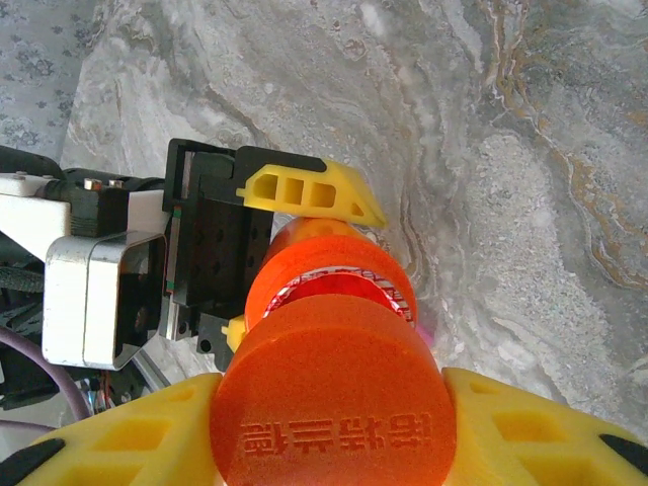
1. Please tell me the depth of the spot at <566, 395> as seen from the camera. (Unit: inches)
Looks like 9.8 inches.
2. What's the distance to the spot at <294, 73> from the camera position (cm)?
About 35.8 centimeters.
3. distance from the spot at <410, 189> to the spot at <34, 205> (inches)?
9.4 inches
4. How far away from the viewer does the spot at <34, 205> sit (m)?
About 0.125 meters from the camera.
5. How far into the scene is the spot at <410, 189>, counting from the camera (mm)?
I'd say 302 millimeters.
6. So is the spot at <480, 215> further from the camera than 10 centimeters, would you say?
Yes.
